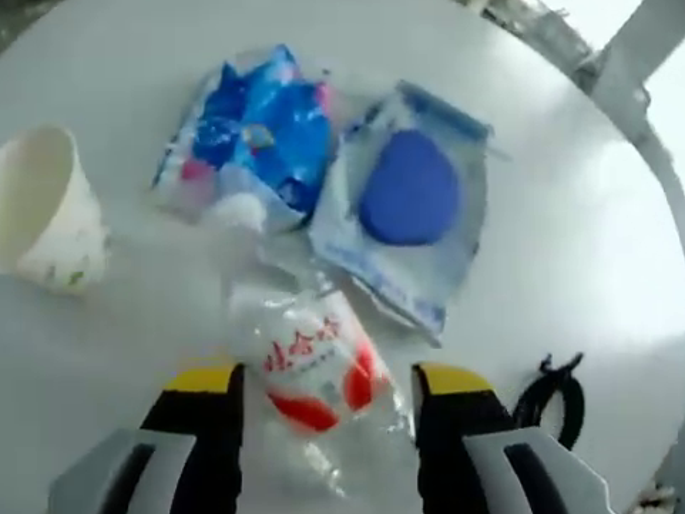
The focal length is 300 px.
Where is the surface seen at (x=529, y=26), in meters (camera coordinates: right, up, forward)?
(1.340, 1.556, 1.327)

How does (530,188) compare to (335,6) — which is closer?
(530,188)

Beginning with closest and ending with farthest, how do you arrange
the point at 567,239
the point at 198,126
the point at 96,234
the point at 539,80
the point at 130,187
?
the point at 96,234, the point at 130,187, the point at 198,126, the point at 567,239, the point at 539,80

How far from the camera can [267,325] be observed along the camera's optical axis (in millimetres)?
113

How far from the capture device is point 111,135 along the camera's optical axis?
0.542ft

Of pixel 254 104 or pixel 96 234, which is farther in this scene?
pixel 254 104

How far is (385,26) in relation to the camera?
1.099 ft

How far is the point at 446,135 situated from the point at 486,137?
0.049m

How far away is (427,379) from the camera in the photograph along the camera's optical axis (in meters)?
0.088

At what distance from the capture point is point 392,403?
117mm

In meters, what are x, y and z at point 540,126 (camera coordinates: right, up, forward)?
(0.320, 0.201, 0.373)

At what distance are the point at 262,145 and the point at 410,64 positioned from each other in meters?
0.250

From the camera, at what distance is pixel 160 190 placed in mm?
166

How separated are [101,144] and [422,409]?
0.829 ft

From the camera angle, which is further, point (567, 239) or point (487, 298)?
point (567, 239)

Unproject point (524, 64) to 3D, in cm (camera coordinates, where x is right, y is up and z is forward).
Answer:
(43.0, 43.0, 49.7)

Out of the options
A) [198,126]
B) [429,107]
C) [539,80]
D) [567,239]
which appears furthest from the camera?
[539,80]

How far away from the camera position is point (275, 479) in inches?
5.16

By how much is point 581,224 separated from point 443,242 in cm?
27.4

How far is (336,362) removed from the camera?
0.371 ft

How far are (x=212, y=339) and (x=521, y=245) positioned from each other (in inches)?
10.43

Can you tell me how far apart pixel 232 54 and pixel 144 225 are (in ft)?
0.624

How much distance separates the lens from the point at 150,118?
0.590 feet
